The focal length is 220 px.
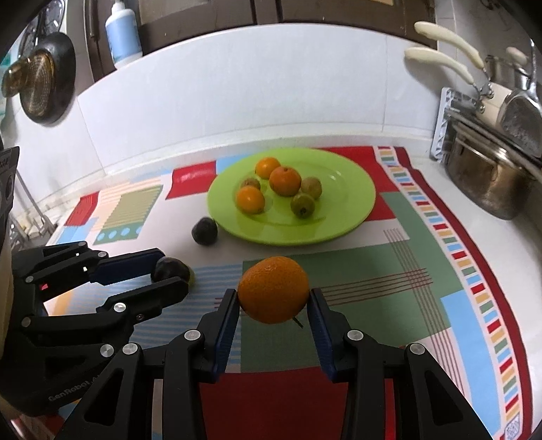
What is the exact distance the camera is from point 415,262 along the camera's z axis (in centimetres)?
18.3

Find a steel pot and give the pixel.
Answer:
(487, 184)

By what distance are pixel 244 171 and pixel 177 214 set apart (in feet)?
0.39

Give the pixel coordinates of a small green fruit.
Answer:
(192,275)

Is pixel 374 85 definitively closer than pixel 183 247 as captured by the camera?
No

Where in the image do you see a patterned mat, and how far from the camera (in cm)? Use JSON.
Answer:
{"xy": [427, 261], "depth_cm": 18.1}

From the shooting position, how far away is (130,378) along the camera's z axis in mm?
44

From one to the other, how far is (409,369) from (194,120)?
40.0cm

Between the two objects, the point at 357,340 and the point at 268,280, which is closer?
the point at 357,340

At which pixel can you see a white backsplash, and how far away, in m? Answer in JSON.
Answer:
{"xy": [234, 99], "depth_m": 0.313}

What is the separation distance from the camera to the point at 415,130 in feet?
1.11

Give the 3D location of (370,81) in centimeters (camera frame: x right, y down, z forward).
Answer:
(16.9, -24.3, 28.8)

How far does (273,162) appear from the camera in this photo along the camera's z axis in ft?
0.99

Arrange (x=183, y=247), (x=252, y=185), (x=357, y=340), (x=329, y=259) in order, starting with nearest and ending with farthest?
(x=357, y=340), (x=329, y=259), (x=183, y=247), (x=252, y=185)

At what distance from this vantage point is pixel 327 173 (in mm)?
303

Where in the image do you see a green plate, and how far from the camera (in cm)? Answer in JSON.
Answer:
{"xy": [344, 202], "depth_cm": 24.8}

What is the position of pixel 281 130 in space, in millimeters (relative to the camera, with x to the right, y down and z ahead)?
(18, -154, 349)

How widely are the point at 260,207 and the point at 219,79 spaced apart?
228mm

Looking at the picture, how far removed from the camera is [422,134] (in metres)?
0.34

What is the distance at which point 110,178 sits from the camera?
0.36m

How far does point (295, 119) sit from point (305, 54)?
0.390ft

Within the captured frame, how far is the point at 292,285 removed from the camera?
98 mm
